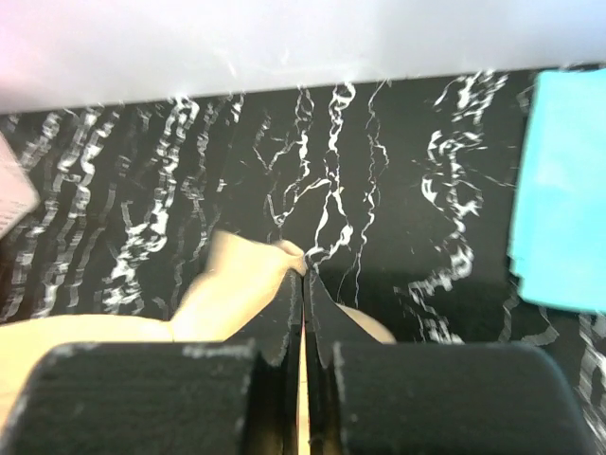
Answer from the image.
1. What is the depth value of the spot at pixel (521, 190)? Answer in a sentence.
The depth at the spot at pixel (521, 190) is 0.309 metres.
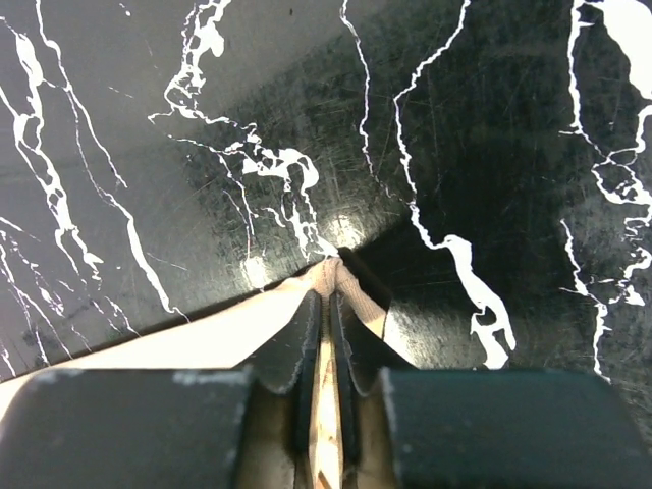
2. What is the depth value of the spot at pixel (287, 159)? Answer in a sentence.
The depth at the spot at pixel (287, 159) is 0.145 metres.
